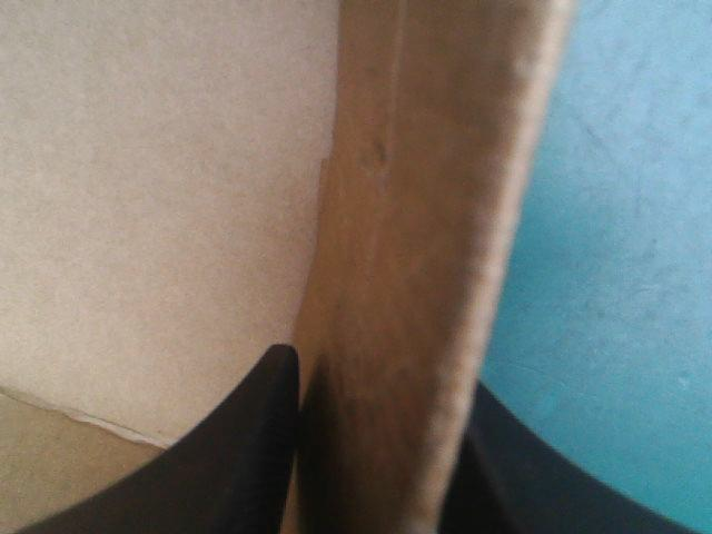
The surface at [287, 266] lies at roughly 15 cm from the camera.
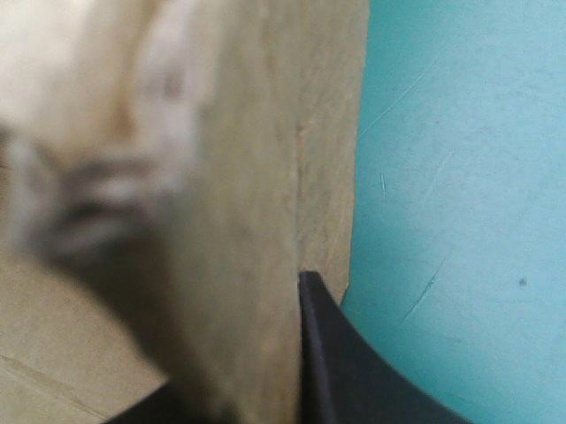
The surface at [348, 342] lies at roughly 8 cm from the camera.
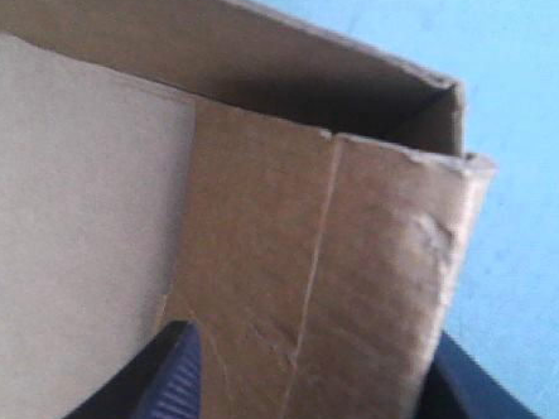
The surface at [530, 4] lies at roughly 20 cm from the camera.
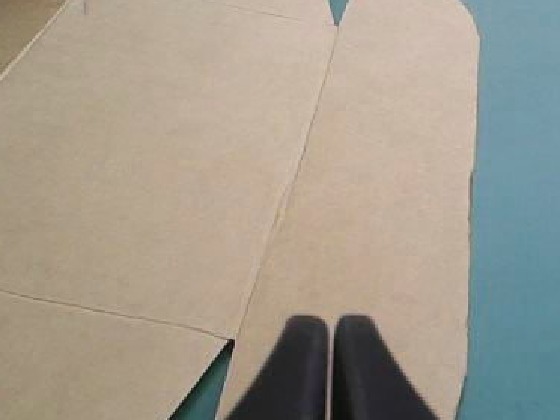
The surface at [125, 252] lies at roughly 36 cm from the camera.
